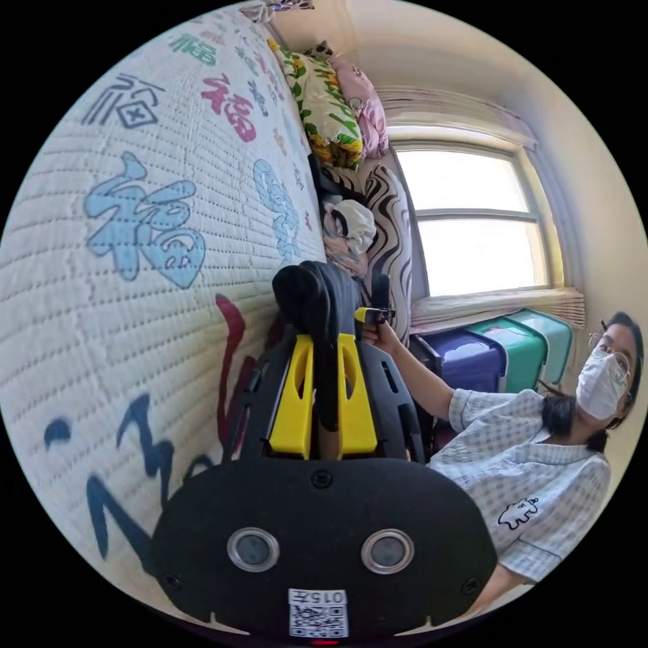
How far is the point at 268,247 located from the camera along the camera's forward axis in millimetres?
207

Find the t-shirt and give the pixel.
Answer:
(316, 298)

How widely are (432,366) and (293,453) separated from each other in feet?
2.473

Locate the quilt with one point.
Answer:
(136, 201)

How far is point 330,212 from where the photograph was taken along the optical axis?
0.564m

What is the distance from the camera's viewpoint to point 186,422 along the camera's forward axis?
0.084 metres

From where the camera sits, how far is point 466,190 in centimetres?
107.4

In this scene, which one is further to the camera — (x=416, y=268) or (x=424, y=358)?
(x=416, y=268)

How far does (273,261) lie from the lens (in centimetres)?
21.5

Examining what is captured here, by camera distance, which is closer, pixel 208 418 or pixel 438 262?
pixel 208 418

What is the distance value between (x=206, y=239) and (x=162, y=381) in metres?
0.100

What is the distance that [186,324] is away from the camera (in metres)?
0.096

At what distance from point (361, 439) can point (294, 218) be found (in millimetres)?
350

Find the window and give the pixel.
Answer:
(473, 223)

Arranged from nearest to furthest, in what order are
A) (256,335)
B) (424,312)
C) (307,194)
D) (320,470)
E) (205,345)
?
(320,470) < (205,345) < (256,335) < (307,194) < (424,312)

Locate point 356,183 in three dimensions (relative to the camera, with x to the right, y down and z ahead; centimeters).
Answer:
(16.4, -82.6, 85.8)

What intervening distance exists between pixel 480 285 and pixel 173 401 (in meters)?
1.845

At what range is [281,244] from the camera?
9.40 inches

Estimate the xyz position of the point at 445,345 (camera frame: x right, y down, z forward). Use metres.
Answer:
(0.658, 0.075, 0.933)

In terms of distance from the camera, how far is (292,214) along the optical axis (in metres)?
0.295
